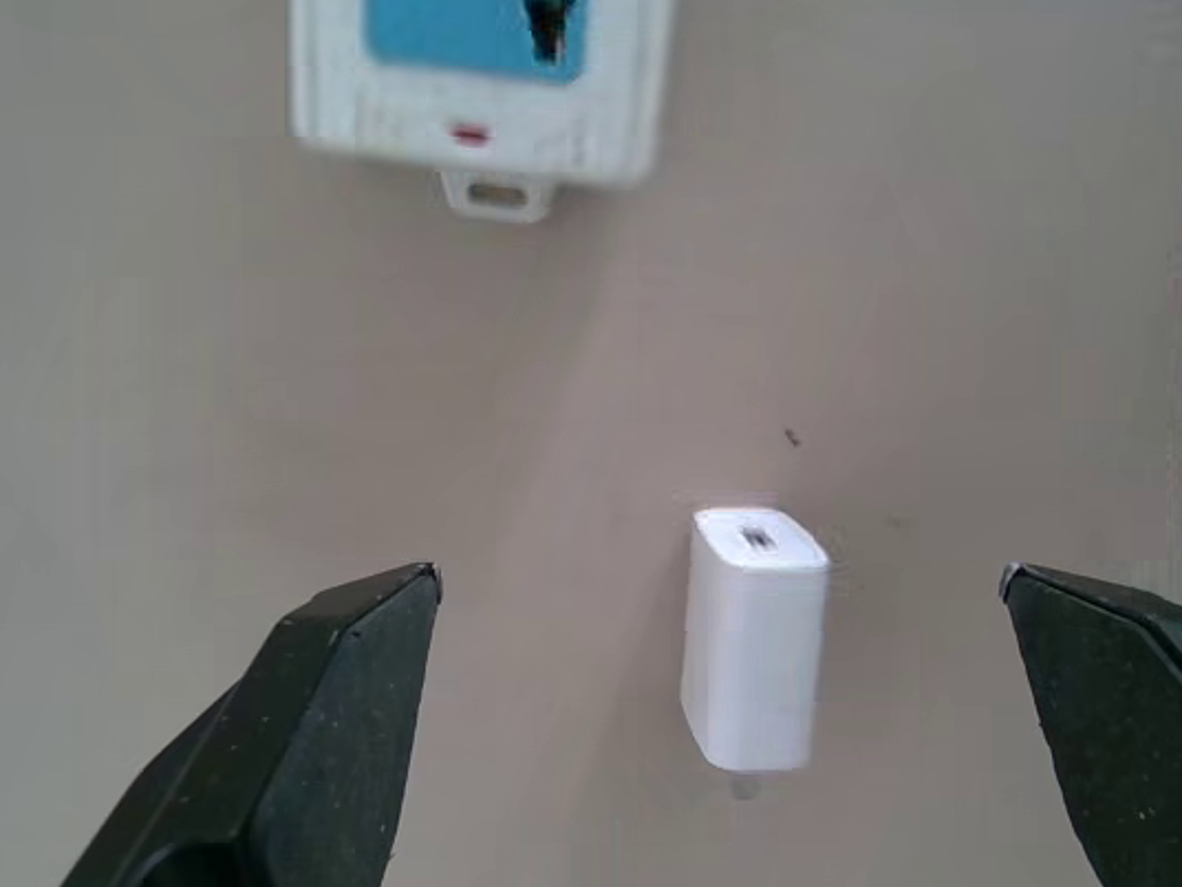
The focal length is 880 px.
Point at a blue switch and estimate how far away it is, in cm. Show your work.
Pixel: (532, 38)
Edges: (367, 39), (585, 39)
Size in pixels = 585 - 367 = 218 px
Physical size ~ 3.2 cm
Depth = focal length * physical size / size in pixels = 880 * 3.2 / 218 = 12.9 cm
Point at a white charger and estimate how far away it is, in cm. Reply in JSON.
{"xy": [757, 592], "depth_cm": 17.6}
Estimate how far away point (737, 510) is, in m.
0.201
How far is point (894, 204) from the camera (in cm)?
18.4
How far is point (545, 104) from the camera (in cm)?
13.4
